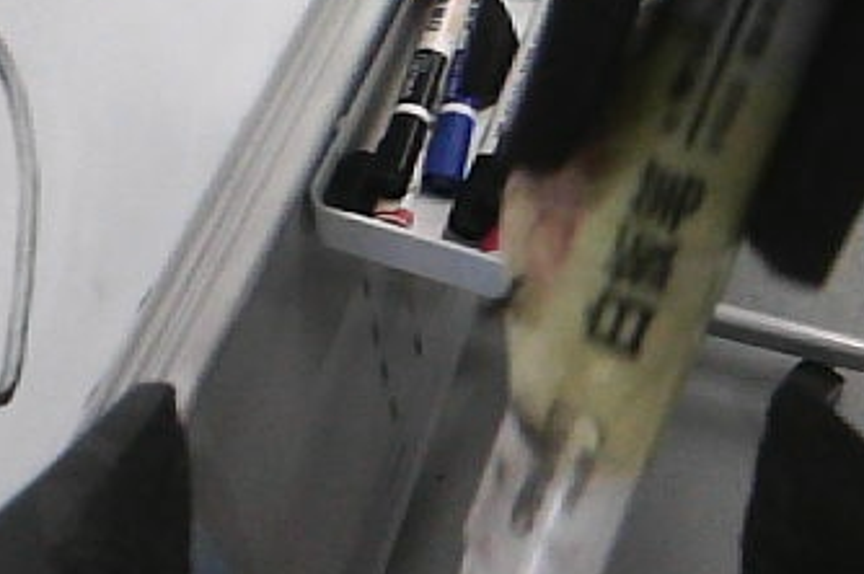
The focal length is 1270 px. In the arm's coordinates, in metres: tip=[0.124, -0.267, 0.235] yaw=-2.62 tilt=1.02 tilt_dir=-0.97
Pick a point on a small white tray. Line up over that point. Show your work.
Small white tray: at (422, 226)
Where the gripper would land: (474, 509)
Offset right in the image ≈ -0.043 m
Offset up in the image ≈ 0.214 m
Image right, in the arm's axes = (cos(yaw), sin(yaw)) = (cos(-2.62), sin(-2.62)) = (-0.867, -0.498)
Image up, in the arm's axes = (-sin(yaw), cos(yaw)) = (0.498, -0.867)
Move = offset right × image right + offset up × image up = -0.043 × (-0.867, -0.498) + 0.214 × (0.498, -0.867) = (0.144, -0.164) m
Target = tip + move = (0.124, -0.267) + (0.144, -0.164) = (0.268, -0.431) m
Distance to move = √(0.144² + (-0.164)²) = 0.218 m
Already lined up (within 0.02 m)? 0.218 ≥ 0.02, so no
